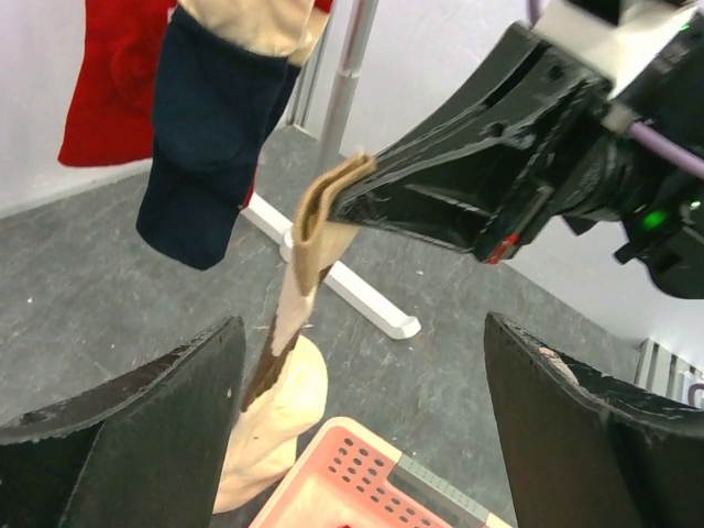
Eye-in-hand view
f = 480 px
Find the real distance, not the image one, between the point at [616, 472] and the point at [106, 309]. Answer in a sentence.
Answer:
It comes to 518 mm.
Find the real distance, not the image one, between the point at [672, 338] and the point at [2, 180]. Answer in a sentence.
Answer:
It comes to 924 mm.
Find the real distance, not the image one, between the point at [295, 40] and the point at [161, 164]. Answer in a sentence.
Answer:
It comes to 128 mm.
Depth reading at the point at [354, 160]? Tell me briefly.
Answer:
204 mm from the camera.
